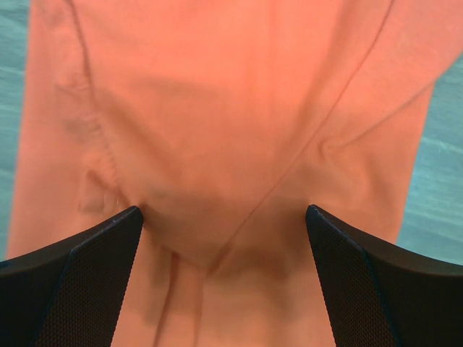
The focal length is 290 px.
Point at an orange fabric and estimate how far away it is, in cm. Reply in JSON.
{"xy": [219, 116], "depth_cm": 15.0}
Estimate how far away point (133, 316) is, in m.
0.162
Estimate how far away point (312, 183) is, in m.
0.151
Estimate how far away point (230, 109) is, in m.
0.150
